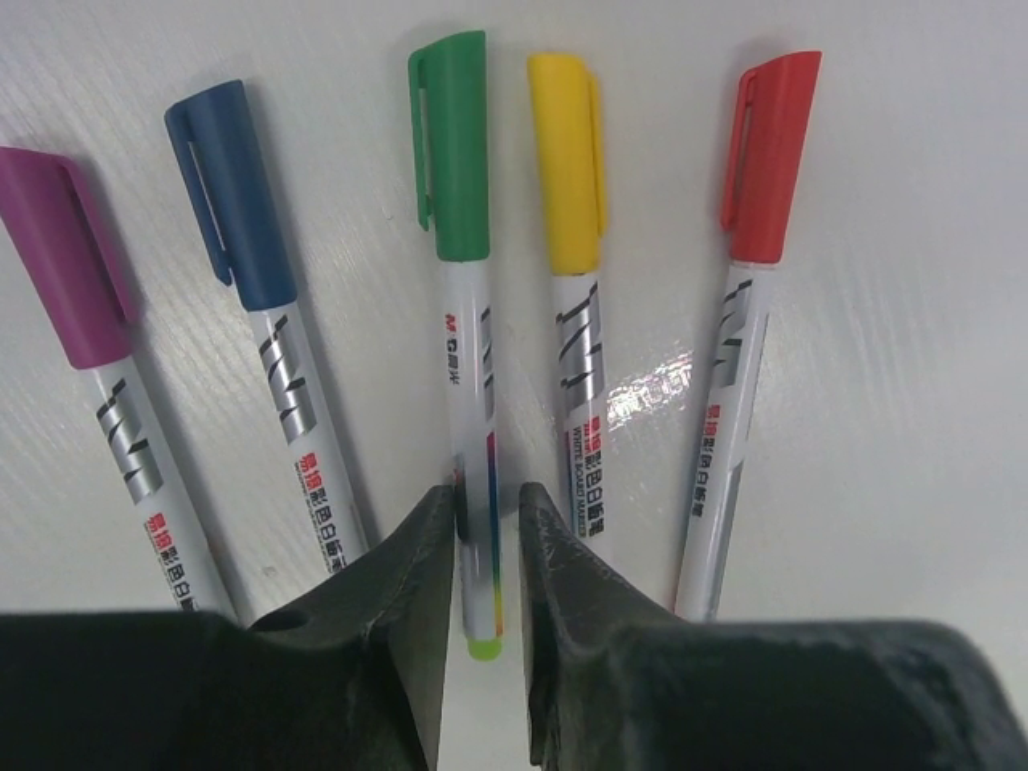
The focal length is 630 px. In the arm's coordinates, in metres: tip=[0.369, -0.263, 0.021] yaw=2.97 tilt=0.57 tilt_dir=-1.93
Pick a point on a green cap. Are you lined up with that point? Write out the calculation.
Green cap: pixel (447, 68)
Spot straight below the gripper: (487, 496)
Offset right in the image ≈ -0.007 m
Offset up in the image ≈ 0.089 m
Image right, in the arm's axes = (cos(yaw), sin(yaw)) = (cos(2.97), sin(2.97)) = (-0.985, 0.171)
Image up, in the arm's axes = (-sin(yaw), cos(yaw)) = (-0.171, -0.985)
Move = offset right × image right + offset up × image up = -0.007 × (-0.985, 0.171) + 0.089 × (-0.171, -0.985) = (-0.008, -0.089) m
Target = tip + move = (0.369, -0.263) + (-0.008, -0.089) = (0.361, -0.352) m
Length of the move = √((-0.008)² + (-0.089)²) = 0.089 m
Lined up (within 0.02 m)? 0.089 ≥ 0.02, so no
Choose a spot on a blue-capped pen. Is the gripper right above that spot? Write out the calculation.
Blue-capped pen: pixel (212, 132)
Spot straight below the gripper: (487, 496)
Offset right in the image ≈ -0.050 m
Offset up in the image ≈ 0.078 m
Image right, in the arm's axes = (cos(yaw), sin(yaw)) = (cos(2.97), sin(2.97)) = (-0.985, 0.171)
Image up, in the arm's axes = (-sin(yaw), cos(yaw)) = (-0.171, -0.985)
Move = offset right × image right + offset up × image up = -0.050 × (-0.985, 0.171) + 0.078 × (-0.171, -0.985) = (0.036, -0.085) m
Target = tip + move = (0.369, -0.263) + (0.036, -0.085) = (0.405, -0.348) m
Length of the move = √(0.036² + (-0.085)²) = 0.092 m
Lined up (within 0.02 m)? 0.092 ≥ 0.02, so no
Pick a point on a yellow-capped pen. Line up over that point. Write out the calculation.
Yellow-capped pen: pixel (566, 89)
Spot straight below the gripper: (487, 496)
Offset right in the image ≈ 0.014 m
Offset up in the image ≈ 0.087 m
Image right, in the arm's axes = (cos(yaw), sin(yaw)) = (cos(2.97), sin(2.97)) = (-0.985, 0.171)
Image up, in the arm's axes = (-sin(yaw), cos(yaw)) = (-0.171, -0.985)
Move = offset right × image right + offset up × image up = 0.014 × (-0.985, 0.171) + 0.087 × (-0.171, -0.985) = (-0.029, -0.083) m
Target = tip + move = (0.369, -0.263) + (-0.029, -0.083) = (0.340, -0.346) m
Length of the move = √((-0.029)² + (-0.083)²) = 0.088 m
Lined up before moving (within 0.02 m)? 0.088 ≥ 0.02, so no
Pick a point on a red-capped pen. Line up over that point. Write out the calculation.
Red-capped pen: pixel (776, 89)
Spot straight below the gripper: (487, 496)
Offset right in the image ≈ 0.057 m
Offset up in the image ≈ 0.088 m
Image right, in the arm's axes = (cos(yaw), sin(yaw)) = (cos(2.97), sin(2.97)) = (-0.985, 0.171)
Image up, in the arm's axes = (-sin(yaw), cos(yaw)) = (-0.171, -0.985)
Move = offset right × image right + offset up × image up = 0.057 × (-0.985, 0.171) + 0.088 × (-0.171, -0.985) = (-0.071, -0.077) m
Target = tip + move = (0.369, -0.263) + (-0.071, -0.077) = (0.298, -0.340) m
Length of the move = √((-0.071)² + (-0.077)²) = 0.105 m
Lined up before moving (within 0.02 m)? 0.105 ≥ 0.02, so no
